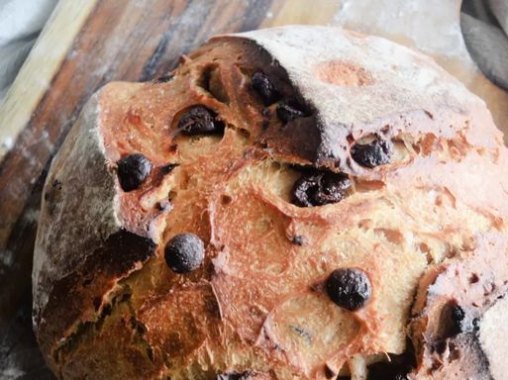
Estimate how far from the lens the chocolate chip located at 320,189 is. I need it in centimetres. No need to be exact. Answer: ~42 centimetres
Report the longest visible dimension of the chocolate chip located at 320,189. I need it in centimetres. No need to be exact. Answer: ~2 centimetres
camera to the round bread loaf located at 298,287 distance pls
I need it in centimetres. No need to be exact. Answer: ~41 centimetres
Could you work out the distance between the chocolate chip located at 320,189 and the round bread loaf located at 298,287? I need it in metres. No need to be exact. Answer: ~0.04 metres
